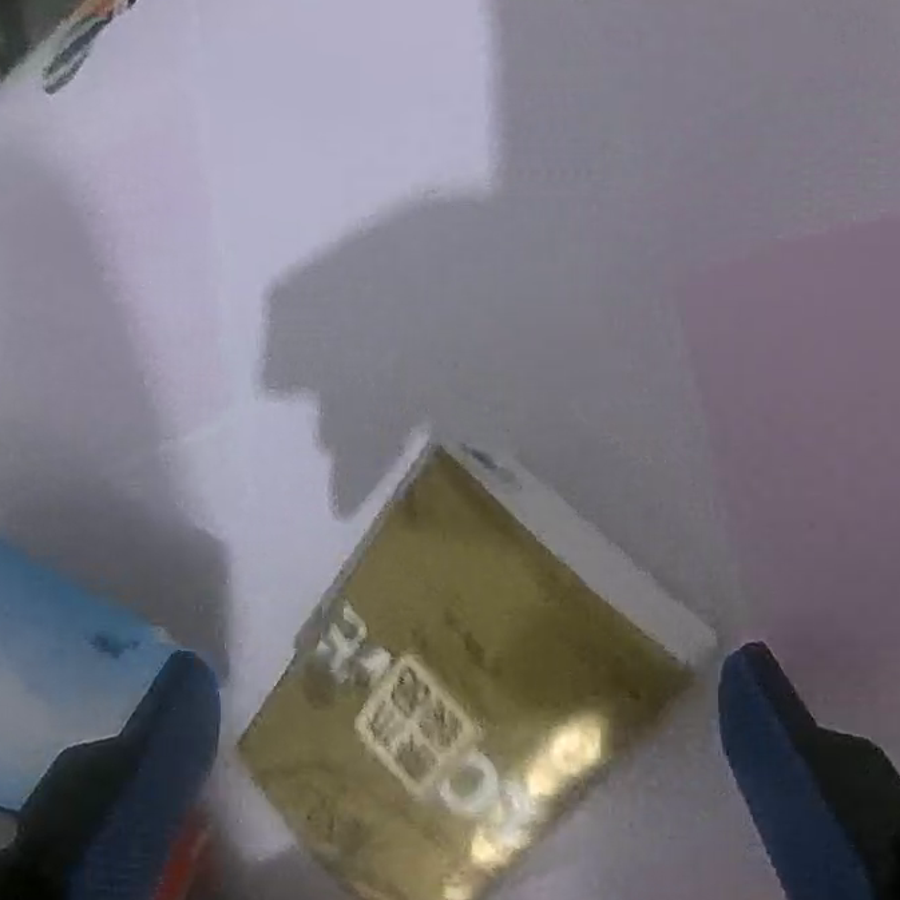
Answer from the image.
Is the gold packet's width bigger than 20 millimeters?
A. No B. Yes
B
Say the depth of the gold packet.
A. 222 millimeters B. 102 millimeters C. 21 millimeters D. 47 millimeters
B
